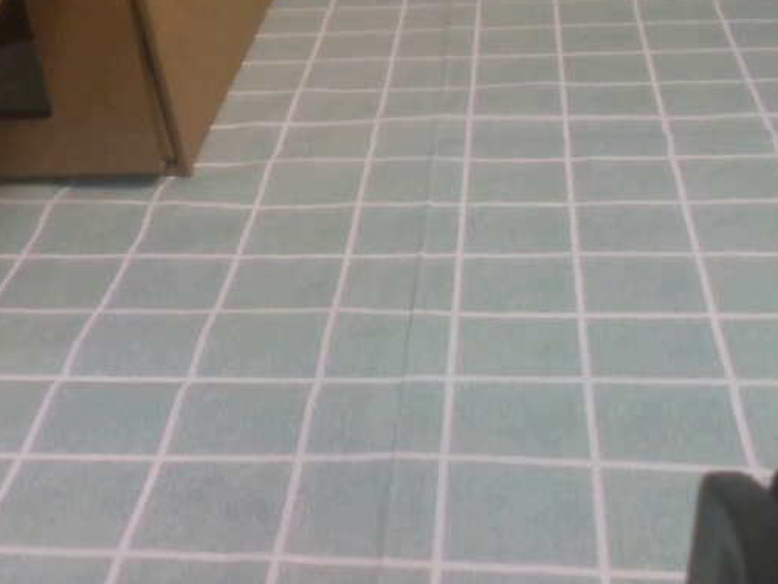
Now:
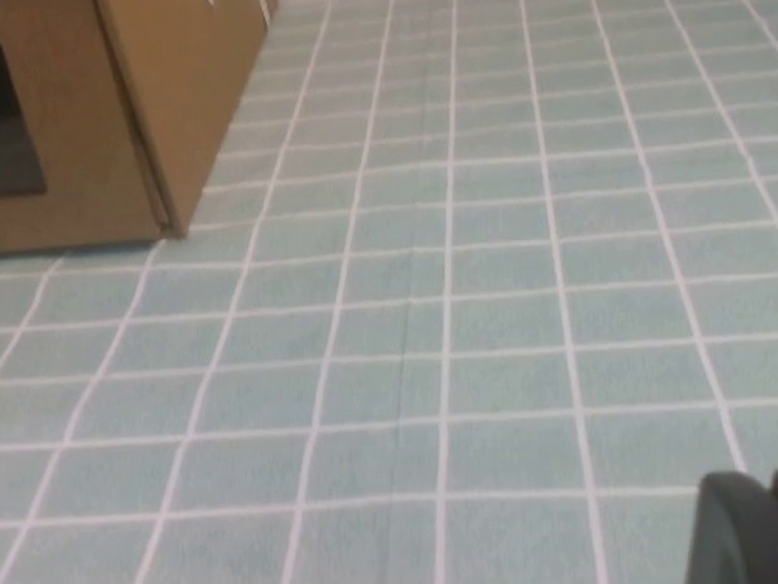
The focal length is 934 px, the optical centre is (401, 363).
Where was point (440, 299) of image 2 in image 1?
[453, 256]
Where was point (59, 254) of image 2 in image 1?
[63, 183]
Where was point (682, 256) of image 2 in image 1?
[701, 229]
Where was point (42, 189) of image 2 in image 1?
[47, 113]
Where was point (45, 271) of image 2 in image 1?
[49, 199]
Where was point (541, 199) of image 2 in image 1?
[561, 160]
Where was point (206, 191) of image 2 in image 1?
[216, 128]
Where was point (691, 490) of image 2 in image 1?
[697, 469]
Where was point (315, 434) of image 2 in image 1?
[318, 385]
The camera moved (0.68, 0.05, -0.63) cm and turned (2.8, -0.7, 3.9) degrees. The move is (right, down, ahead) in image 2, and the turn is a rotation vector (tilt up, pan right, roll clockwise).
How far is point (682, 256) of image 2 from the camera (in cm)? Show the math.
In image 1: (701, 229)
Lens distortion: small
Corrected for the turn = (701, 229) rotated by (-2.8, 0.7, -3.9) degrees = (703, 254)
Parallax in x = 703 - 682 = 21 px
Pixels from centre = 703 - 401 = 302 px
Depth = (focal length * move right - pixels from centre * move ahead) / parallax = (934 * 0.68 - 302 * (-0.63)) / 21 = (635.12 - (-190.26)) / 21 = 825.38 / 21 = 39.3 cm
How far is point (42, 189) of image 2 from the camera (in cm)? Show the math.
In image 1: (47, 113)
Lens distortion: small
Corrected for the turn = (47, 113) rotated by (-2.8, 0.7, -3.9) degrees = (49, 186)
Parallax in x = 49 - 42 = 7 px, too small to triangulate
Estimated depth: about 44.0 cm
